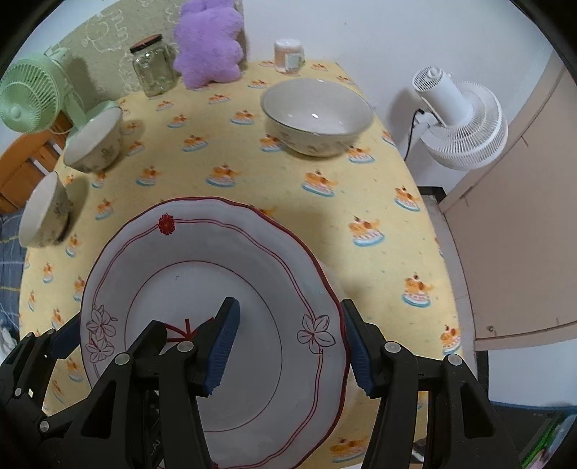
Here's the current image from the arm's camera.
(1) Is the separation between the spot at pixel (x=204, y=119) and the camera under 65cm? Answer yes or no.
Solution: Yes.
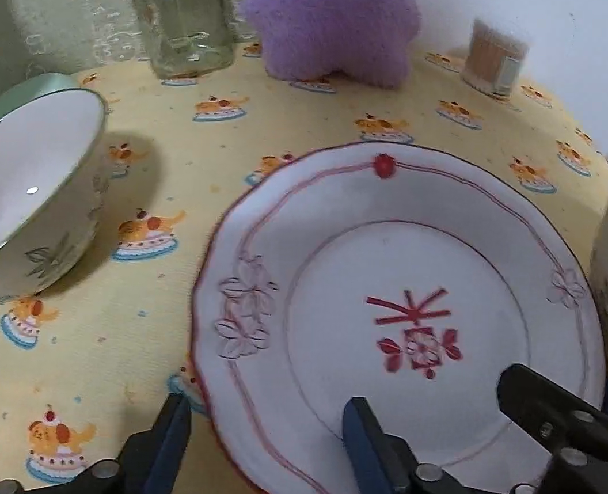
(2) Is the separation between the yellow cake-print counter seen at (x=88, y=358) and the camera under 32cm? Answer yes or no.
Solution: Yes.
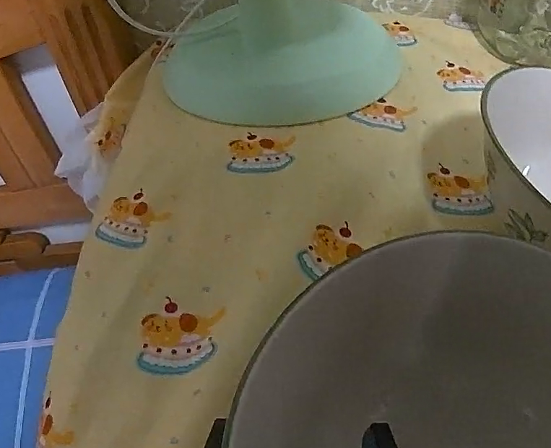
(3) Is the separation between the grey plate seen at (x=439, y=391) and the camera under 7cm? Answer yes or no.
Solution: No.
